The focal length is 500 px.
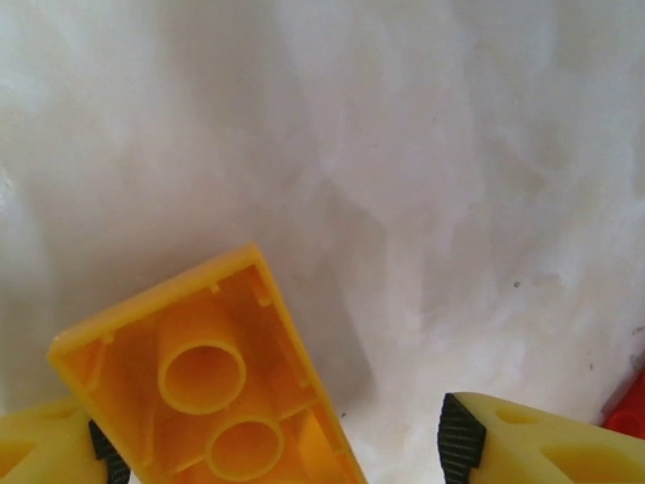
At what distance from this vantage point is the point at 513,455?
0.228 ft

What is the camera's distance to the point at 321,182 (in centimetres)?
9.2

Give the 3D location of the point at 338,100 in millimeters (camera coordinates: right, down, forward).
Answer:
(3, -25, 88)

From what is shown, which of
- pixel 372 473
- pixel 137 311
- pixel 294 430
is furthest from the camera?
pixel 372 473

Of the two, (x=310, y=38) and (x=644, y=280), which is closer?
(x=310, y=38)

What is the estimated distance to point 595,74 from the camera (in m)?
0.103

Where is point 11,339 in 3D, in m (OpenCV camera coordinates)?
(-0.055, 0.017, 0.083)

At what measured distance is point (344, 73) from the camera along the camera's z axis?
0.086 metres

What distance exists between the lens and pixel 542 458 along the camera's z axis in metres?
0.069

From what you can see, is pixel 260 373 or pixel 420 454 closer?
pixel 260 373

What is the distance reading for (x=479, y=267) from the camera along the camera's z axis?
0.110m

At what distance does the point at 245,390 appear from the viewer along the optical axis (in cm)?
7.8

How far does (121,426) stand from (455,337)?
0.242 feet

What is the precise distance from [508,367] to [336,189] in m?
0.065

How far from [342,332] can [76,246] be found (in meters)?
0.054

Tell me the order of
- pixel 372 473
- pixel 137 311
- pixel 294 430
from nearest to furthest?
1. pixel 137 311
2. pixel 294 430
3. pixel 372 473

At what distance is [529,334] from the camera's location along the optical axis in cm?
12.1

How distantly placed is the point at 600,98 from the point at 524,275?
0.040 meters

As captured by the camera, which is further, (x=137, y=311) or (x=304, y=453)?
(x=304, y=453)

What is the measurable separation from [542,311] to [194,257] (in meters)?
0.082

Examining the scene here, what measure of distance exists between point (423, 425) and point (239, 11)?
0.322 feet

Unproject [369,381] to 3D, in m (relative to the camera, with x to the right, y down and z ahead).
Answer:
(0.010, 0.031, 0.111)

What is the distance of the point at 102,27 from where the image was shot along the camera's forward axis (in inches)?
2.84
